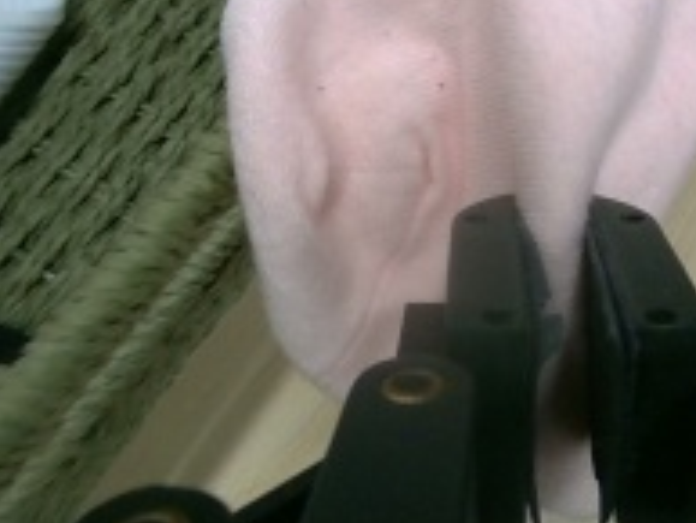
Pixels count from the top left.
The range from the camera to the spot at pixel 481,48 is 11.4 cm.
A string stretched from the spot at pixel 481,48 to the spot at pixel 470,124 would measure 1.3 cm.
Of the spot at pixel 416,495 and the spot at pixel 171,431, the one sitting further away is the spot at pixel 171,431.
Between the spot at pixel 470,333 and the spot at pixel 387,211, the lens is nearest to the spot at pixel 470,333.
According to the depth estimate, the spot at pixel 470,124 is 12.2 cm from the camera.
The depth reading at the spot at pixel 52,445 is 12.0 cm.
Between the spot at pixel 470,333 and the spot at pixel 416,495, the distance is 2.3 cm.
